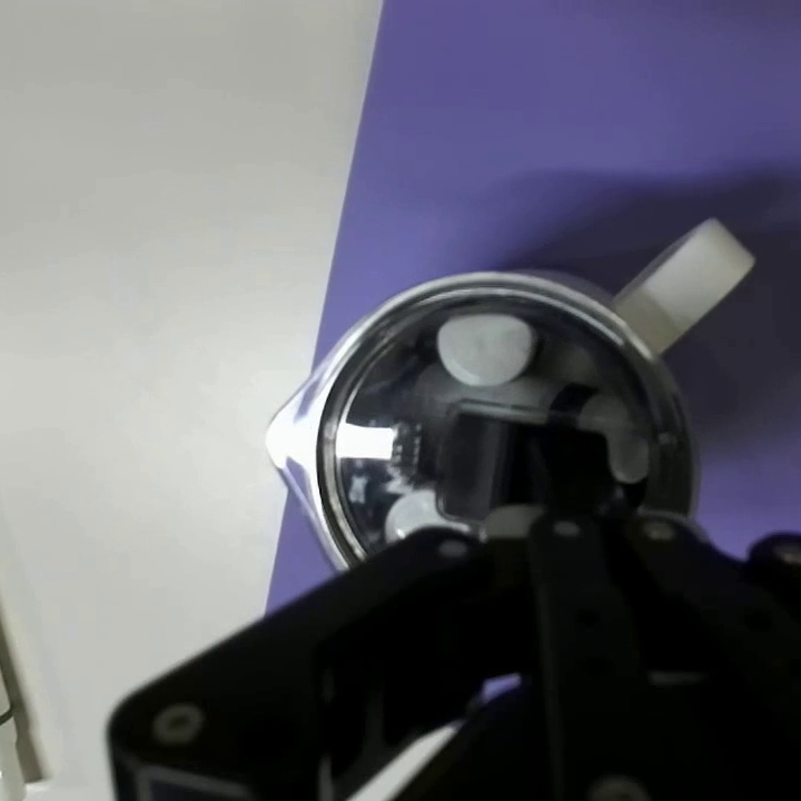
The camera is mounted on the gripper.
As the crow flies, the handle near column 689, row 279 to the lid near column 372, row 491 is 0.08 m.
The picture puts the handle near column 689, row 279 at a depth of 0.18 m.
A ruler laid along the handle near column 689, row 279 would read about 0.03 m.
